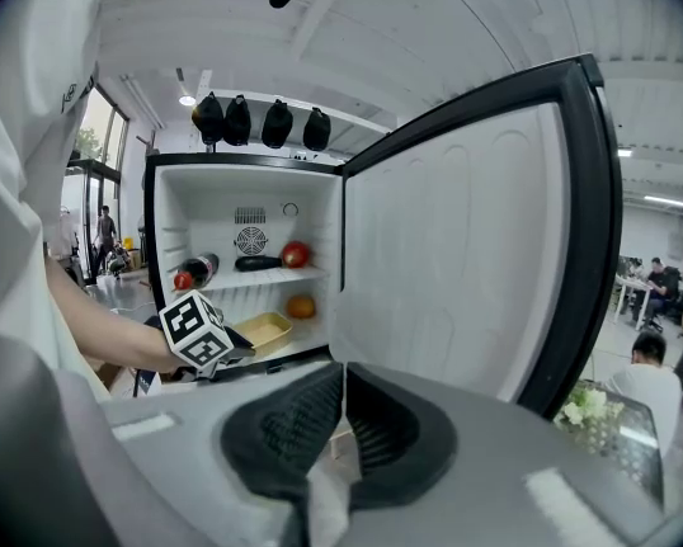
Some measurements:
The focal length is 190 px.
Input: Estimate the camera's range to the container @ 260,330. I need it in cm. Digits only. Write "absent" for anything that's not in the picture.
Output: 51.3
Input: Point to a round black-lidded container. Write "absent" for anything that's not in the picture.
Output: absent
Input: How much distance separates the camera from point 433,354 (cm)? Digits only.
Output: 21.8
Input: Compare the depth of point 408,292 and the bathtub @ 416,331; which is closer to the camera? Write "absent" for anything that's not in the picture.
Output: absent
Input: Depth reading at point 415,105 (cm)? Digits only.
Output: 197.0
